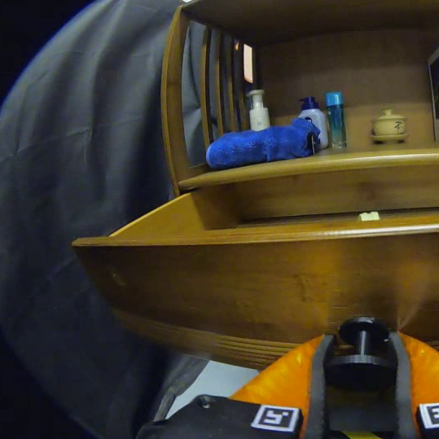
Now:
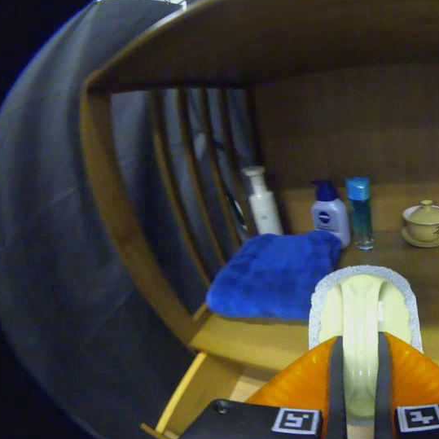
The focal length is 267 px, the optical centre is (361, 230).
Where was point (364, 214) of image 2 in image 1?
[339, 121]
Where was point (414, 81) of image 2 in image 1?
[373, 39]
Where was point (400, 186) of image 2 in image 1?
[367, 106]
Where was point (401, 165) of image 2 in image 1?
[366, 93]
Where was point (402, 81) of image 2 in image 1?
[365, 39]
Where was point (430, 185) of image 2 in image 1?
[390, 105]
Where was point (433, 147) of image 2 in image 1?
[390, 79]
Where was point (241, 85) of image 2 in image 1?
[252, 44]
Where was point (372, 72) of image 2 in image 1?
[345, 35]
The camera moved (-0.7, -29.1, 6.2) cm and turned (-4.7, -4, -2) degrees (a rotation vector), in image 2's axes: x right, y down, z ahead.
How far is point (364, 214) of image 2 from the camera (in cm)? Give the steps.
In image 1: (339, 121)
Lens distortion: too large to triangulate
Depth ~ 45.0 cm
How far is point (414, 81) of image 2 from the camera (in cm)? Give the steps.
In image 1: (373, 39)
Lens distortion: too large to triangulate
Depth ~ 39.0 cm
